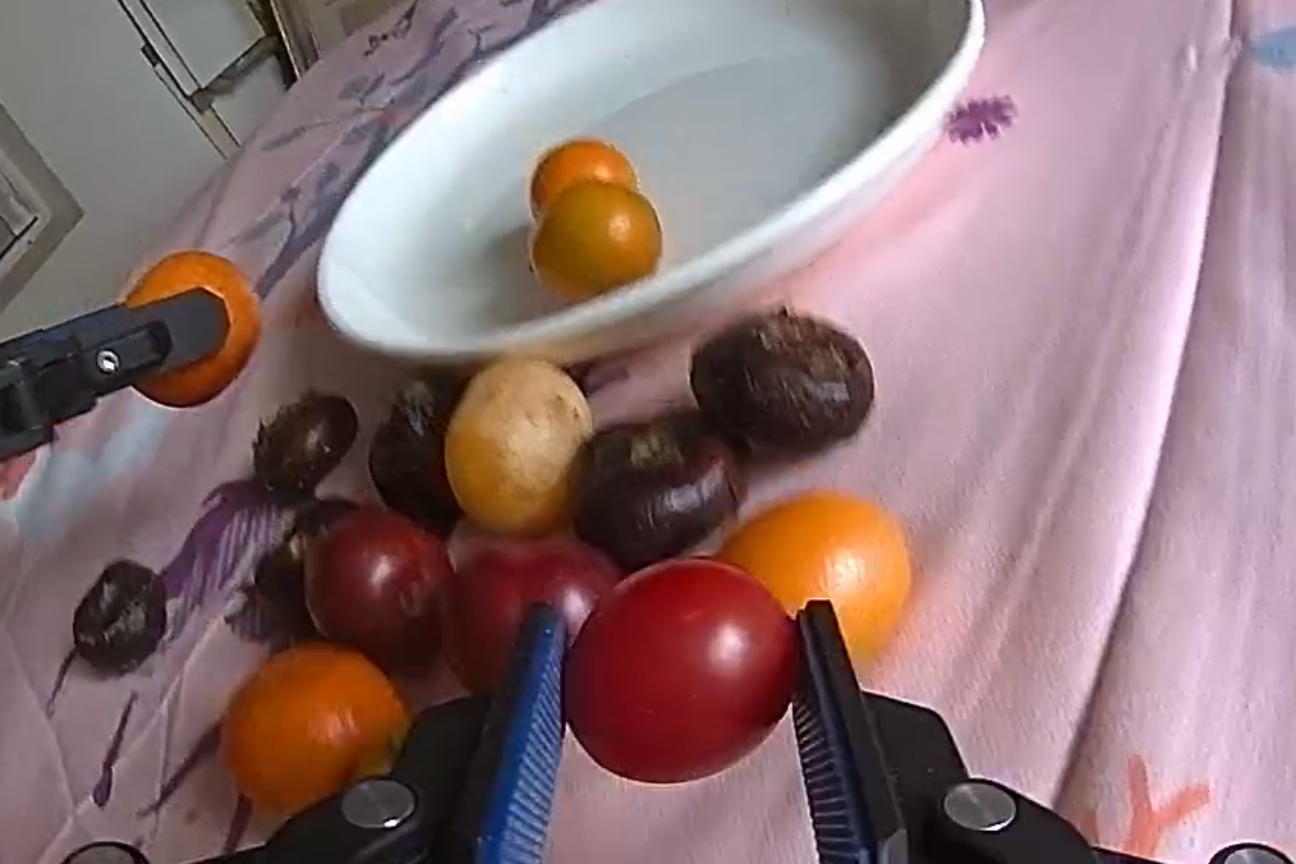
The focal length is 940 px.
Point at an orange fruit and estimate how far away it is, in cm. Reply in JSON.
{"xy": [831, 548], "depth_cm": 16.4}
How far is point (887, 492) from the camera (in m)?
0.201
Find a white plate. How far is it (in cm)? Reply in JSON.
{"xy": [771, 87], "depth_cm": 34.6}
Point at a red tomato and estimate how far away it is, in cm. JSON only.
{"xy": [679, 677], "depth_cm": 10.6}
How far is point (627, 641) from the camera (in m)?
0.109
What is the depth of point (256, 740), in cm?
17.9
